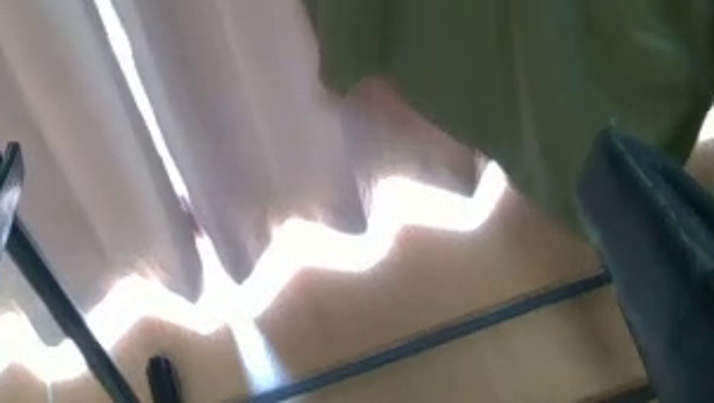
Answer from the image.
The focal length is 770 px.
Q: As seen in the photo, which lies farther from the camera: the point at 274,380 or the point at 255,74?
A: The point at 274,380
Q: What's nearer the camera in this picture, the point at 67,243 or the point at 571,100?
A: The point at 571,100
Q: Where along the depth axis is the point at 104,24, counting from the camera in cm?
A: 65.1 cm
